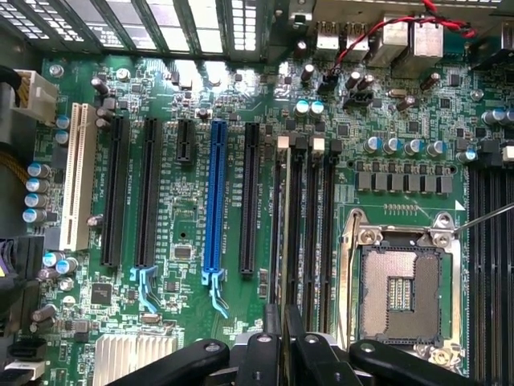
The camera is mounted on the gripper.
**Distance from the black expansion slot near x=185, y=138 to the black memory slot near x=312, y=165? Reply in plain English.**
~3.1 inches

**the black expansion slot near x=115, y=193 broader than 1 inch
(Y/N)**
N

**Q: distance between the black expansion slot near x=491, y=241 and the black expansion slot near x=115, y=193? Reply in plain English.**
Roughly 9.3 inches in a straight line.

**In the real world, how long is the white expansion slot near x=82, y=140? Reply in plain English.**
Around 3.4 inches long.

